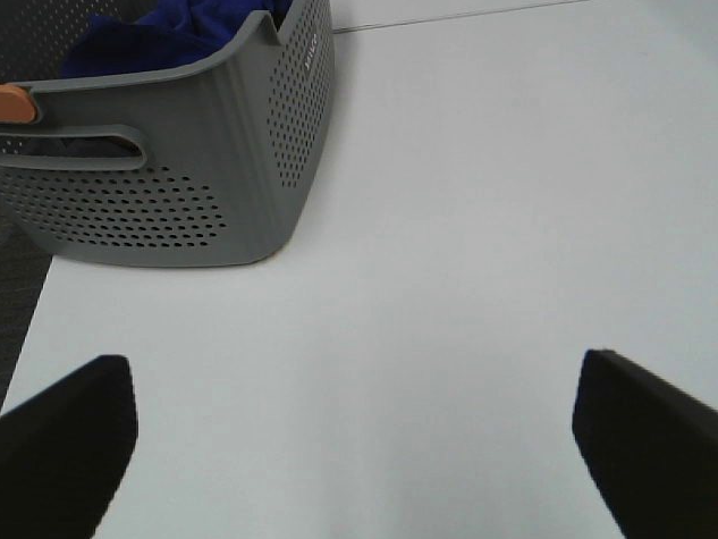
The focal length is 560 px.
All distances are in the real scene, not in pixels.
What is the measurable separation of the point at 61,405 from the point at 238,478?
11.34 inches

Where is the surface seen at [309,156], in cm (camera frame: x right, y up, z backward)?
(-4.5, 10.2, -49.7)

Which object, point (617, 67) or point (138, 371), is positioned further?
point (617, 67)

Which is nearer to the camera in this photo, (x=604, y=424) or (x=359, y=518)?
(x=604, y=424)

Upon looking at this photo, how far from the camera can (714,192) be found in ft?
1.54

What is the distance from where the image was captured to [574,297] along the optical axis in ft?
1.37

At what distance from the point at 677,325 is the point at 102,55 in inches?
19.02

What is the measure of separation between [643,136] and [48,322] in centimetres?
53.9

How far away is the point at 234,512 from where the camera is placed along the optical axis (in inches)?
13.65

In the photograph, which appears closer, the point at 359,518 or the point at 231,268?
the point at 359,518

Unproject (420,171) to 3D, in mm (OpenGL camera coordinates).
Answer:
(57, 91, -516)

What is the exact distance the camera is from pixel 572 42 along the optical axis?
0.62 m

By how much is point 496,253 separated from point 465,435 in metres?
0.15

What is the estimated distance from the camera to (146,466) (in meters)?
0.37

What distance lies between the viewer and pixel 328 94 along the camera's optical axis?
0.55 metres

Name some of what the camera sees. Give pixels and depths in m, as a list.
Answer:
- grey basket (221, 179): 0.381 m

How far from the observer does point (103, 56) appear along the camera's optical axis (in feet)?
1.49

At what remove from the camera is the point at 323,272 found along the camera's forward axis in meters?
0.45
